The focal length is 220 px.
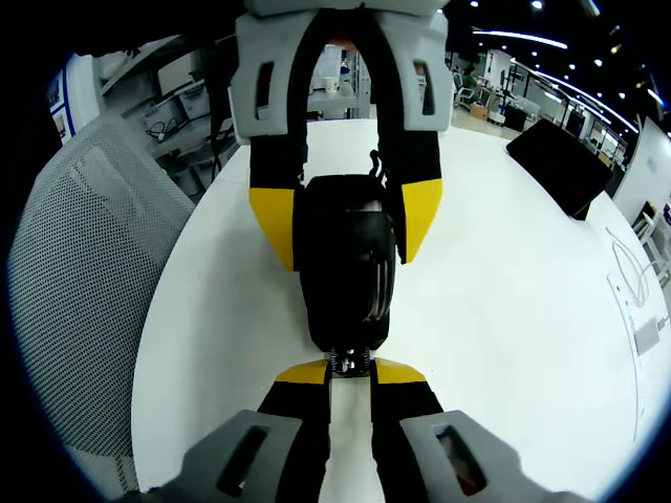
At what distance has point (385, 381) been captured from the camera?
0.275 ft

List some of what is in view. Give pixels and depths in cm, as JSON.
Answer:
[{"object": "black case", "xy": [344, 272], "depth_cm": 9.3}]

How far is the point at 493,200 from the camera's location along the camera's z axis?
233 millimetres

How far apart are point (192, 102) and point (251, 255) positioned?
52.44 inches

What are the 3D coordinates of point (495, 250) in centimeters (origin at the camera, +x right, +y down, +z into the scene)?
(14.7, -0.7, 18.1)

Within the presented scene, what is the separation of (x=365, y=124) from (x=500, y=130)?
4110 millimetres

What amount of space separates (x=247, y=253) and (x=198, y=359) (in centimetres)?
10.2

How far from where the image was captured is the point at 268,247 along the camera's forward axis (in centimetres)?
18.8

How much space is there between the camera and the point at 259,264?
177 mm

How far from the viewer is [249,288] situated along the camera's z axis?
162 mm

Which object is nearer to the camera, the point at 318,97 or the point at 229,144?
the point at 318,97

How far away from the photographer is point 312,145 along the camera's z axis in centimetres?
32.4

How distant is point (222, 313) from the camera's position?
0.15 m

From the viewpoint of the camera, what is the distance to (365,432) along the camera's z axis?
3.91 inches

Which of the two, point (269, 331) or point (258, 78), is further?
point (269, 331)

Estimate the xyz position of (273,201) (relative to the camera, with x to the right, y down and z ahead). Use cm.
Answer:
(-3.2, -2.5, 9.4)

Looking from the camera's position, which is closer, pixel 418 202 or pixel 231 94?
pixel 231 94

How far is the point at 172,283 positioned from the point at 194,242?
0.170 ft
